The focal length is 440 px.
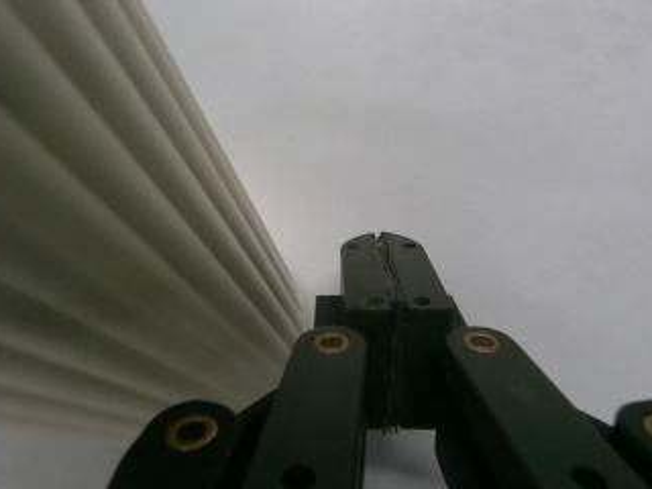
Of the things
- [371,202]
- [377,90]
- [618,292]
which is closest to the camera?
[618,292]

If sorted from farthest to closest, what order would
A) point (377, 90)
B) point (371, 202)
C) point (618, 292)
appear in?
1. point (377, 90)
2. point (371, 202)
3. point (618, 292)

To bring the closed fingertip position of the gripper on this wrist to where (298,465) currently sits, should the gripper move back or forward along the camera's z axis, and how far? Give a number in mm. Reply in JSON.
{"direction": "back", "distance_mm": 63}

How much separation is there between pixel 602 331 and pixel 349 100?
0.102 meters

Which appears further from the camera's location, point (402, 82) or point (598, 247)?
point (402, 82)

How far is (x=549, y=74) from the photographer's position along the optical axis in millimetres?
143

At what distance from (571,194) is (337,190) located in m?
0.067

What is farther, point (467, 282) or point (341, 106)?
point (341, 106)

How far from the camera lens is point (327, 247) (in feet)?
0.411

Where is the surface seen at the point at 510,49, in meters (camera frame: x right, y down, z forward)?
(0.064, -0.067, 0.151)

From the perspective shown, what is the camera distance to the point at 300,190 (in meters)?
0.136

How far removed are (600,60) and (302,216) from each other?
112 millimetres

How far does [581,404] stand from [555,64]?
0.109m

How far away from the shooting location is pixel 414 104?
145 mm

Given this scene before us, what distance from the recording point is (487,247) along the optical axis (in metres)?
0.118

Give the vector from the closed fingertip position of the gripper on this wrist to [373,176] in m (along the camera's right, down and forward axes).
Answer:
(0.002, -0.029, 0.023)

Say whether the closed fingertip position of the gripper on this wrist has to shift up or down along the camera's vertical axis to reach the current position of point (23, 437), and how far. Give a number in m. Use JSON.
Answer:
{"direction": "down", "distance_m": 0.040}

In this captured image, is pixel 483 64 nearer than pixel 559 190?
No

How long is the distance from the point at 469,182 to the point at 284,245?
0.187 feet

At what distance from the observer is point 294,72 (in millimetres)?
161

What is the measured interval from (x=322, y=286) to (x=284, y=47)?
10.6 cm

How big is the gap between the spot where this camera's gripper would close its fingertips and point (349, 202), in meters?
0.029

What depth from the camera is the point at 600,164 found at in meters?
0.125

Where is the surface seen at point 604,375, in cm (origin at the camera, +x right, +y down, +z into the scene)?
(6.4, 3.0, 9.8)

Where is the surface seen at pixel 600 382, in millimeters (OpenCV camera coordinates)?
(62, 31, 98)

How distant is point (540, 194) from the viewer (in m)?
0.123

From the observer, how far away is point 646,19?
0.486ft
